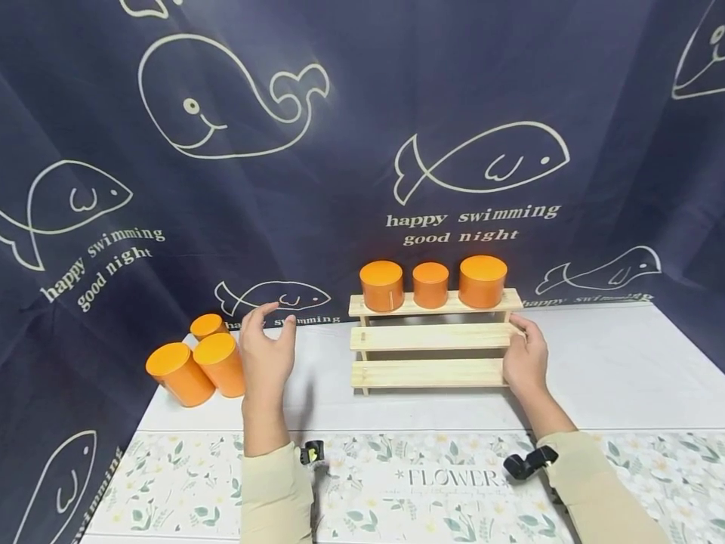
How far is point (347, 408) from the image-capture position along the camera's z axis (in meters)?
0.614

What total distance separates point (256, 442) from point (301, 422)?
0.184m

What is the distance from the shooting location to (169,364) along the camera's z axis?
1.922ft

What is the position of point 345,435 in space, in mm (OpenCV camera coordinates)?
(-27, 293, 574)

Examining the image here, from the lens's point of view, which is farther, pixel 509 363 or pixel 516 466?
pixel 509 363

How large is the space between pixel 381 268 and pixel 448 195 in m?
0.173

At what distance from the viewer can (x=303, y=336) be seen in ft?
2.506

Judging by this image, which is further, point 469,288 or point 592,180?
point 469,288

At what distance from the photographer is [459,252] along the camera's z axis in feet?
2.009

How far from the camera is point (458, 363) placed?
61.7cm

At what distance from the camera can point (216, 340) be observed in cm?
61.9

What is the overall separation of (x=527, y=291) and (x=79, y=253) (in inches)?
30.94

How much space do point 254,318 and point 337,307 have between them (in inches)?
9.64

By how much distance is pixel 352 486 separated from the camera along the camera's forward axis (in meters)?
0.513

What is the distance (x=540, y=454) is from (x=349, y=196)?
1.494ft

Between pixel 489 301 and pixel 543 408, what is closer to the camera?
pixel 543 408

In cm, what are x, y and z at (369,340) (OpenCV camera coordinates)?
(1.2, 13.5, 63.4)

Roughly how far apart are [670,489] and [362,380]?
1.432ft

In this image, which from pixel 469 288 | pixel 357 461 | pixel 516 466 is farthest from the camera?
pixel 469 288

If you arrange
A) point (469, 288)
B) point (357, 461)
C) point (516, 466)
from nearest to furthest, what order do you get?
point (516, 466) < point (357, 461) < point (469, 288)

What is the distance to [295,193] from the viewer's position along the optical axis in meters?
0.512

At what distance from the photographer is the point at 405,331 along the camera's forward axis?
2.119 ft

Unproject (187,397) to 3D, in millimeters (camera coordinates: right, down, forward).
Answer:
(-316, 251, 633)
